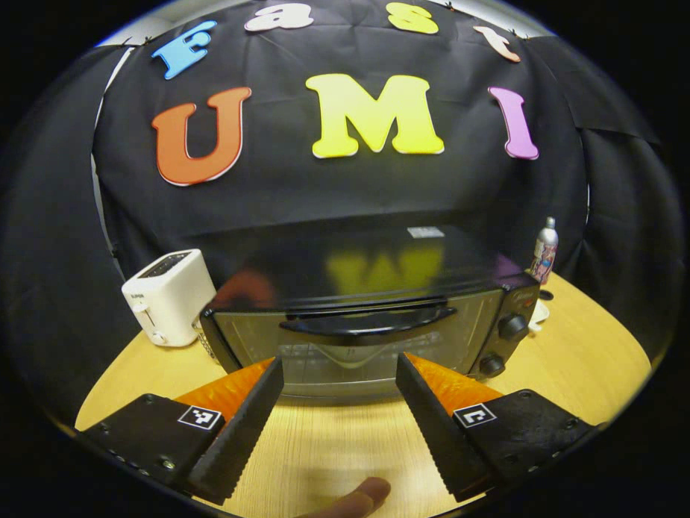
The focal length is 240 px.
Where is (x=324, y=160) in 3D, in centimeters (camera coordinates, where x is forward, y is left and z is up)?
(52.3, 4.7, 26.8)

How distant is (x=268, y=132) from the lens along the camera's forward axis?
48.3cm

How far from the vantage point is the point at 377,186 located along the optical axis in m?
0.55

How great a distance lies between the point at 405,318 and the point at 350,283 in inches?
2.48

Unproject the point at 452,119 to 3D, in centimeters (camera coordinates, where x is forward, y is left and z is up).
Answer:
(48.1, -28.5, 41.9)

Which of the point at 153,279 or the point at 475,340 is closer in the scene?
the point at 475,340

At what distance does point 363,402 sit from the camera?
0.26 m

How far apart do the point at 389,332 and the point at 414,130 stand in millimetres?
565

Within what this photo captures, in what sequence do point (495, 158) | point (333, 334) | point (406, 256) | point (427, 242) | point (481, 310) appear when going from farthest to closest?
point (495, 158) → point (427, 242) → point (406, 256) → point (481, 310) → point (333, 334)

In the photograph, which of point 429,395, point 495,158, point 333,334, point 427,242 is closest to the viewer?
point 429,395

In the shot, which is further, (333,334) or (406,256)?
(406,256)

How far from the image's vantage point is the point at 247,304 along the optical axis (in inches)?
7.37

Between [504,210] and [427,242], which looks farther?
[504,210]

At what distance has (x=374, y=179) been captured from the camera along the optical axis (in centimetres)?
54.5

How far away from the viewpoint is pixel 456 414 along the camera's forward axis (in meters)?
0.07

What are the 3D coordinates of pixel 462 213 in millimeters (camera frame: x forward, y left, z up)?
(574, -313, 137)

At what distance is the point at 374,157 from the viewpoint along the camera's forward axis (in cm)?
52.7

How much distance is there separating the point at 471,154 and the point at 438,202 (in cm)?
19.0

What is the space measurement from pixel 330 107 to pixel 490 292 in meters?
0.56

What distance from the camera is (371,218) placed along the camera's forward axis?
0.57 m

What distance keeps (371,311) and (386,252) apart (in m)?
0.11

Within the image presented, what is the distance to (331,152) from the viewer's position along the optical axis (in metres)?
0.52

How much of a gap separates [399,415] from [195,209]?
2.167 feet
